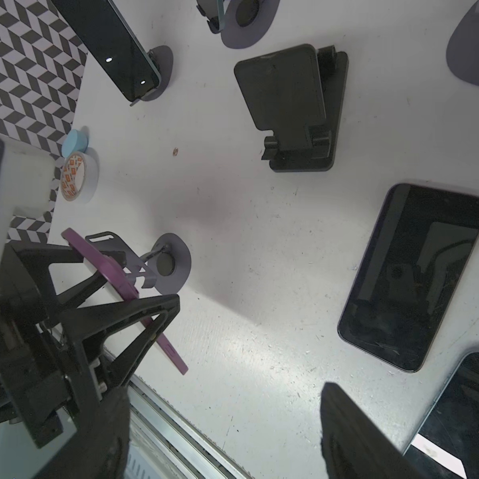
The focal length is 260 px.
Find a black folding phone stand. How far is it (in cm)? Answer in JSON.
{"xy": [291, 82], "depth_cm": 21.5}
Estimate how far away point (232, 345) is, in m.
0.325
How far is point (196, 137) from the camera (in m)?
0.380
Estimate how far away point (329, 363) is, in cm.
26.6
